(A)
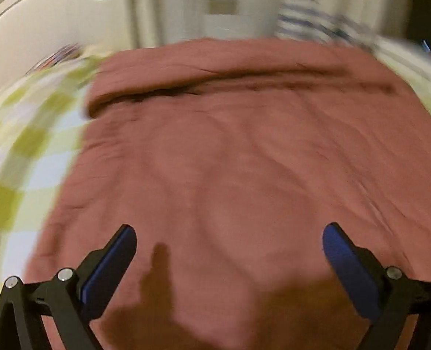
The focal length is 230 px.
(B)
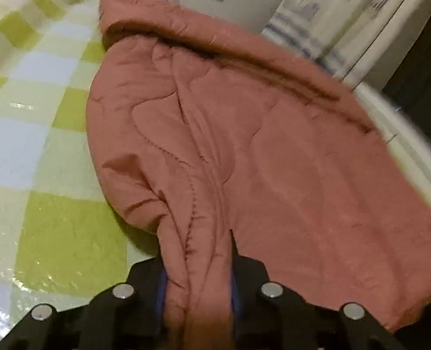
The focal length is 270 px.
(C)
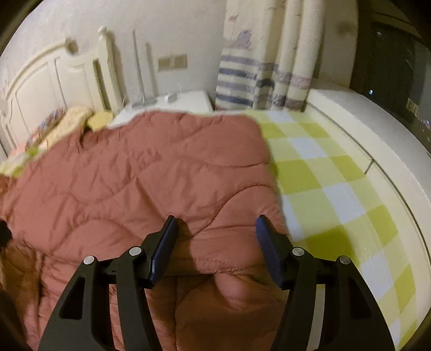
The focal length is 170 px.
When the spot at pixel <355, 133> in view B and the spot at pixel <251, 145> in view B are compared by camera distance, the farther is the spot at pixel <355, 133> in view B.
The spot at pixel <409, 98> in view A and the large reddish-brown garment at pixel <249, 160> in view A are 12.5 inches apart.
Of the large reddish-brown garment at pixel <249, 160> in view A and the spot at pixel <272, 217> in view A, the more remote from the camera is the large reddish-brown garment at pixel <249, 160> in view A.
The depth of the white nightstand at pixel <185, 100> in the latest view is 31.9 inches.
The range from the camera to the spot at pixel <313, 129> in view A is 8.1 inches.
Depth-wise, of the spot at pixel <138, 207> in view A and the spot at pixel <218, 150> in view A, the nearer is the spot at pixel <138, 207> in view A.
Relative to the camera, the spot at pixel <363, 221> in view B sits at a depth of 8.7 inches.
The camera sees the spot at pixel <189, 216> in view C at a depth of 4.7 inches.
